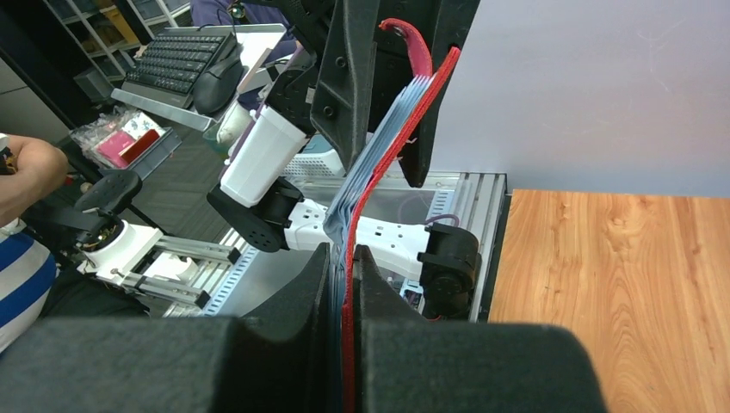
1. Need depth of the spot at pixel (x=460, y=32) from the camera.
20.1cm
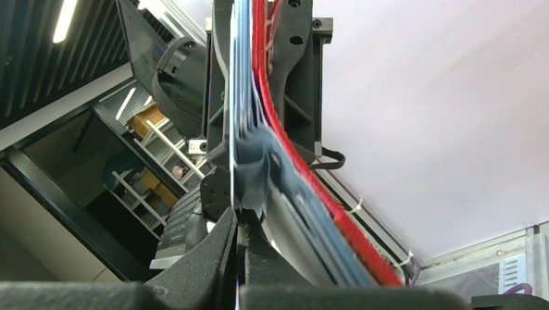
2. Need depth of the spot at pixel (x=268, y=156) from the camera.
11.6cm
